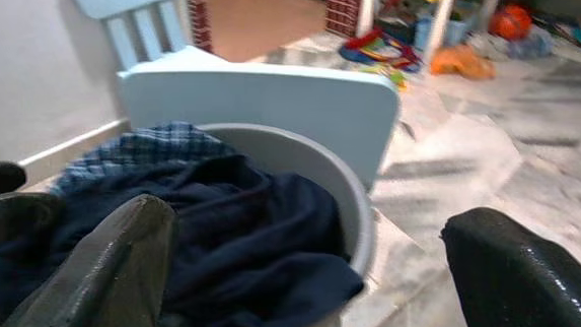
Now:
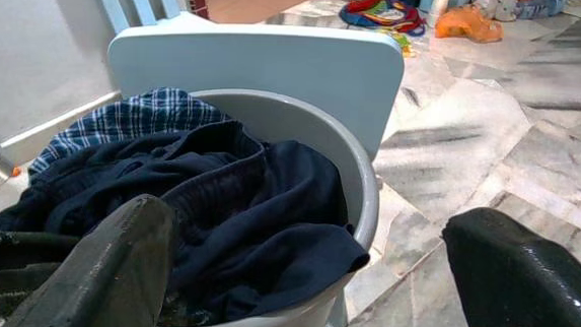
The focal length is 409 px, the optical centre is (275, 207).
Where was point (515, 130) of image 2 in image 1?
[508, 164]
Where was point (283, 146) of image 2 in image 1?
[284, 178]
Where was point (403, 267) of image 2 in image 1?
[399, 297]
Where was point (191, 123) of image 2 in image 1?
[197, 155]
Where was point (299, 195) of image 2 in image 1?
[299, 225]
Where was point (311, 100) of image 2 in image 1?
[311, 134]
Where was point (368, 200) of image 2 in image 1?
[365, 231]
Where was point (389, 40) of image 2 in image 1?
[384, 80]
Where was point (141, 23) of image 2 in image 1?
[148, 57]
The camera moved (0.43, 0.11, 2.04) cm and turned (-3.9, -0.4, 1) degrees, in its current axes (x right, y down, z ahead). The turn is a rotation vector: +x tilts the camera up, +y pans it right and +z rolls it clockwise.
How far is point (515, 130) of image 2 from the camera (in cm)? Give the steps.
In image 1: (508, 164)
Lens distortion: small
With the camera's turn undone = (508, 164) rotated by (3.9, 0.4, -1) degrees = (513, 131)
Disparity in x = 513 − 515 = -2 px, too small to triangulate
Depth by eye ≈ 130.4 cm
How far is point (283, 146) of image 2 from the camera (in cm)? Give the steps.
In image 1: (284, 178)
Lens distortion: small
With the camera's turn undone = (284, 178) rotated by (3.9, 0.4, -1) degrees = (286, 150)
Disparity in y = 150 − 146 = 4 px, too small to triangulate
Depth by eye ≈ 46.4 cm
